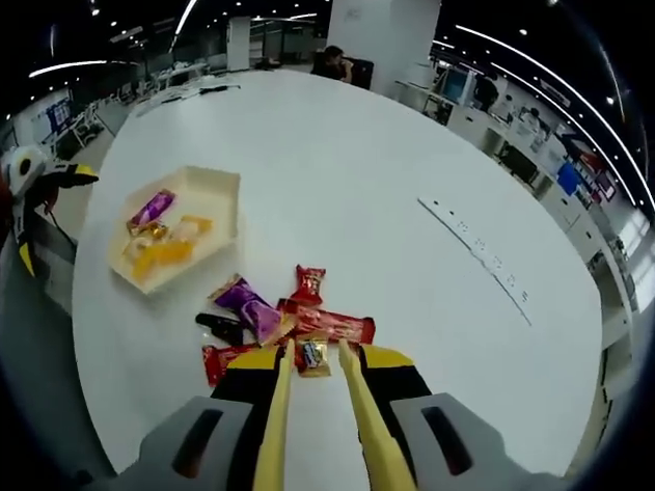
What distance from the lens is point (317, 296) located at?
207mm

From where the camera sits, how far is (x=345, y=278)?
0.772 ft

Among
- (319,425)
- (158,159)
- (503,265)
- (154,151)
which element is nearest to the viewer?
(319,425)

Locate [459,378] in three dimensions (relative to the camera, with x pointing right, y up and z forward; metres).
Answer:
(0.143, -0.140, 0.172)

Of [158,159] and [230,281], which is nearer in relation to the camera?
[230,281]

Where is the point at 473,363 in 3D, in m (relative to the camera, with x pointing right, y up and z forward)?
(0.168, -0.133, 0.182)

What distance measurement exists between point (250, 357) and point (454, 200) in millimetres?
421

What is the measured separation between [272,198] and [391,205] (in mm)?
179

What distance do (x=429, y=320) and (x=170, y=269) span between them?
0.970 feet

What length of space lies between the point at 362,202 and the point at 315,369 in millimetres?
236

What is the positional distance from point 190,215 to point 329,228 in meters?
0.19

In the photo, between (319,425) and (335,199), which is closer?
(319,425)

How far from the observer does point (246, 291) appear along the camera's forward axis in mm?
192

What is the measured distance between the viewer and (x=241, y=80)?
94.4cm

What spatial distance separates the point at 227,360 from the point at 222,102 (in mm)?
838

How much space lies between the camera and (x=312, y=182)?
335 millimetres

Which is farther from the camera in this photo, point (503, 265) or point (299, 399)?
point (503, 265)

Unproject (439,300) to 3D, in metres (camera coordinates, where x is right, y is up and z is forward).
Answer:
(0.133, -0.064, 0.231)

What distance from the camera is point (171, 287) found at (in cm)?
19.6

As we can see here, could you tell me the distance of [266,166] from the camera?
350mm

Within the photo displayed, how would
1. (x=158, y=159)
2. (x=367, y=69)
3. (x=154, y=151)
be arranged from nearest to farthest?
(x=158, y=159) < (x=154, y=151) < (x=367, y=69)

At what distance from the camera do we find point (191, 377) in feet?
0.48

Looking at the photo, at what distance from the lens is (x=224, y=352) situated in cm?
15.5
